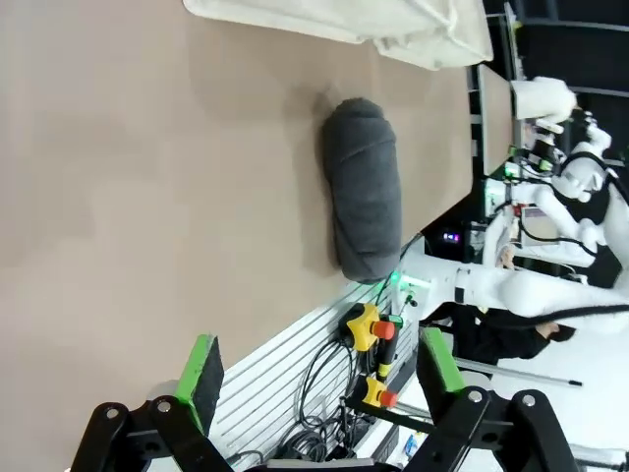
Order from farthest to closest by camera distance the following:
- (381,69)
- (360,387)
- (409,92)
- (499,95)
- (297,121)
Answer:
(499,95) > (360,387) > (409,92) > (381,69) > (297,121)

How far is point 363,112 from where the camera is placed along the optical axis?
35.3 centimetres

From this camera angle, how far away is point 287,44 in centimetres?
32.5

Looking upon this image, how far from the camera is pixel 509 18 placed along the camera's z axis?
261.1 cm

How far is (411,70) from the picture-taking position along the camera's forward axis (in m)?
0.565

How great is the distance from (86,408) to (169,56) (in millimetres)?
270

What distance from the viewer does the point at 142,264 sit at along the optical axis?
238mm

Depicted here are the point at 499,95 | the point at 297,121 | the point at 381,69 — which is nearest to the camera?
the point at 297,121

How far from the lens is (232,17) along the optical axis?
0.862 ft

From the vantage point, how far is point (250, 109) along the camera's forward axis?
0.301 metres

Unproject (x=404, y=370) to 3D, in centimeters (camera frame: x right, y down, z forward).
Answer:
(29.8, 42.4, 110.0)

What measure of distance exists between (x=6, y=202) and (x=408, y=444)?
134.0 cm

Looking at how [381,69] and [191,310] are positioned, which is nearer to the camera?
[191,310]

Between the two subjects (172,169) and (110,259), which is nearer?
(110,259)

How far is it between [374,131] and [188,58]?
19.8 centimetres

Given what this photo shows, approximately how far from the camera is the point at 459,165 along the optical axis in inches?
33.09

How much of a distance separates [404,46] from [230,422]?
638mm

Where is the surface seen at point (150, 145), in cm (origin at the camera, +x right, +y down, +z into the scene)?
(-11.7, -6.9, 23.2)

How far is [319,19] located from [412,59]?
12.10 inches

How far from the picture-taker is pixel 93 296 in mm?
209

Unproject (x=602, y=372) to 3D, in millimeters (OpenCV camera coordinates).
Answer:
(2905, 1313, 2560)

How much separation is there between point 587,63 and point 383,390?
13.419ft

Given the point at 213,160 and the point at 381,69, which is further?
the point at 381,69
